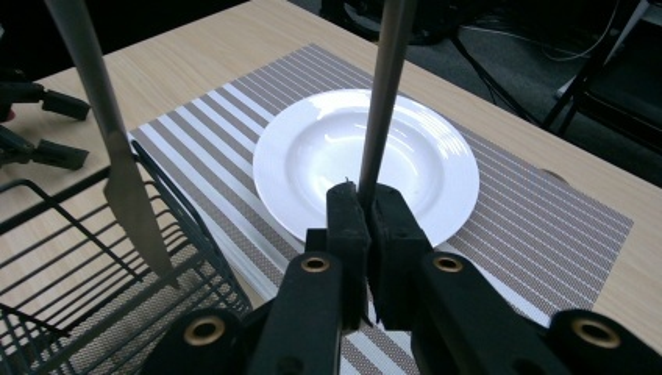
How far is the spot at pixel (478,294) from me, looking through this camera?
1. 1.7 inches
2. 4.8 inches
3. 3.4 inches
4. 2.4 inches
4. 2.4 inches

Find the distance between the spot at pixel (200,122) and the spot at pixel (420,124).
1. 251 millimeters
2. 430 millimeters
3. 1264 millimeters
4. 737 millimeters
1. 251 millimeters

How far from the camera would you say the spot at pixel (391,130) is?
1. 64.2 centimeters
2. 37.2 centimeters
2. 37.2 centimeters

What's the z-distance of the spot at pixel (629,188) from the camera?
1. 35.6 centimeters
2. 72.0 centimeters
1. 35.6 centimeters

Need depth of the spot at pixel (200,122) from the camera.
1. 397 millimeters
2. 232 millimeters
1. 397 millimeters

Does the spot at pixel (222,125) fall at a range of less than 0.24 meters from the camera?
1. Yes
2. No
2. No

